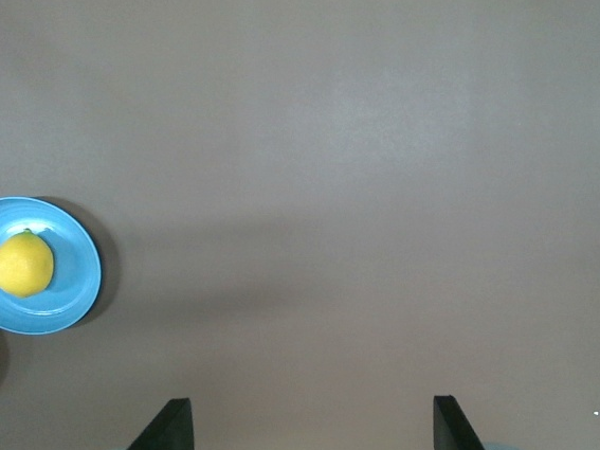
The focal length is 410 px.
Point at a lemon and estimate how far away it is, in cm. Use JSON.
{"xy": [26, 259], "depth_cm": 53.1}
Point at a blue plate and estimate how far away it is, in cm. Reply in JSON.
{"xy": [50, 310], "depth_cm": 58.9}
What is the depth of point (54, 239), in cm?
57.3
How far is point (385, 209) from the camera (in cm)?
60.3
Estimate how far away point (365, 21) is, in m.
0.553
